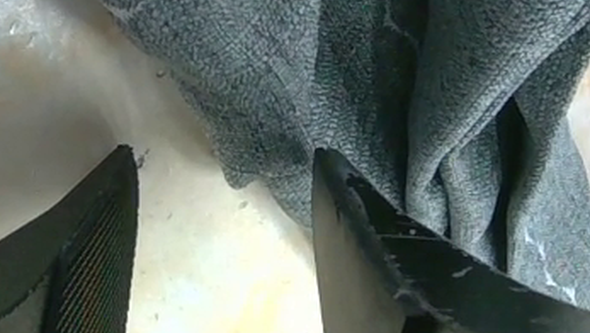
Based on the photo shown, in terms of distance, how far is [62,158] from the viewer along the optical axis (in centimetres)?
14.1

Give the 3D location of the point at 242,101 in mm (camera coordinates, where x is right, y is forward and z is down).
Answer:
(-10, 129, -12)

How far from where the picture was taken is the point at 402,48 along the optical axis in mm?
152

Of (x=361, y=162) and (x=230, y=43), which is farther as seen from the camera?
(x=361, y=162)

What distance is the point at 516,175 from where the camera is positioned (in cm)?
19.6

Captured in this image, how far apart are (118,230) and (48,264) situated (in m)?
0.03

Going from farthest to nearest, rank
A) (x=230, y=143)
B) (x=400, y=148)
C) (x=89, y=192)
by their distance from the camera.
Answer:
(x=400, y=148) > (x=230, y=143) > (x=89, y=192)

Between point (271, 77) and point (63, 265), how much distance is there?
0.178 feet

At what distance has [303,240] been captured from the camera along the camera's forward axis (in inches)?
7.83

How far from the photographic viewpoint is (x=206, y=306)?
0.599 feet

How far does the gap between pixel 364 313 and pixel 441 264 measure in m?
0.01

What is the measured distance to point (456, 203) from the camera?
180mm

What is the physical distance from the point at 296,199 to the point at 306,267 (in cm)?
4.6

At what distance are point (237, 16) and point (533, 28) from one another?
0.05 metres

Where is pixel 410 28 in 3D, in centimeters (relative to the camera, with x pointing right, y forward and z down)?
(2.3, 15.0, -2.8)

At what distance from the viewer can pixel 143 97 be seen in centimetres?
14.9

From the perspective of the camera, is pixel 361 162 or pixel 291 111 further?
pixel 361 162

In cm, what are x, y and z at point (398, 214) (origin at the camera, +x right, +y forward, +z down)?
(1.5, 11.1, 0.7)

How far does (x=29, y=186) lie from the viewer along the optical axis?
138 mm

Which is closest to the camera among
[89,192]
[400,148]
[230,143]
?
[89,192]

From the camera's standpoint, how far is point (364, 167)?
0.16m
